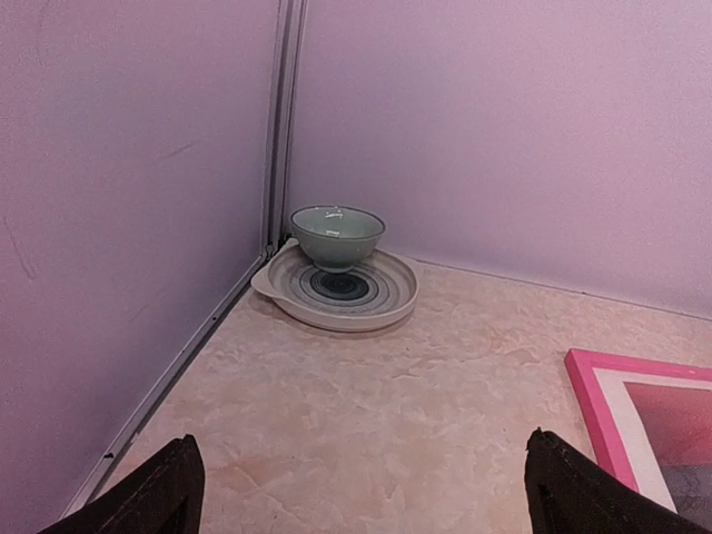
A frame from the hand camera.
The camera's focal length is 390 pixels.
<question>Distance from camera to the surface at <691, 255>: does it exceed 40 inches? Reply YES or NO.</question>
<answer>NO</answer>
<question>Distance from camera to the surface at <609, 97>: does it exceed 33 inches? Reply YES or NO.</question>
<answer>NO</answer>
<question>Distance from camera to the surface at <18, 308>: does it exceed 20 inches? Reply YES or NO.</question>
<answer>NO</answer>
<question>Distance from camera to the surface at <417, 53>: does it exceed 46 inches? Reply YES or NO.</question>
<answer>NO</answer>
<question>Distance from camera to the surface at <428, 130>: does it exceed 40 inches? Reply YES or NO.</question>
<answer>NO</answer>
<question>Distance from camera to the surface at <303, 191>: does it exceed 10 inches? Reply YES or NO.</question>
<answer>YES</answer>
